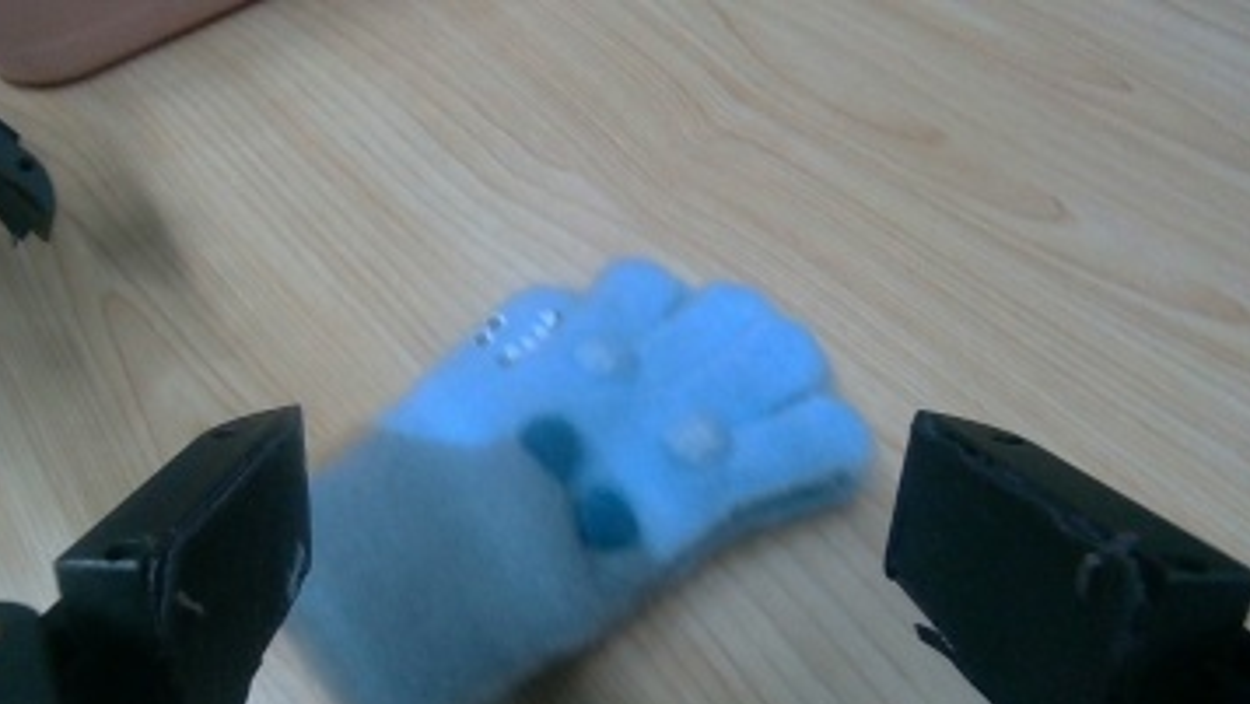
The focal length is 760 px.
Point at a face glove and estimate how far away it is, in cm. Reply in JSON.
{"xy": [632, 429], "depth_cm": 16.5}
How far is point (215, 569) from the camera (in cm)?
7.4
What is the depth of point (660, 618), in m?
0.163
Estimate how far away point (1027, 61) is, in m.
0.247
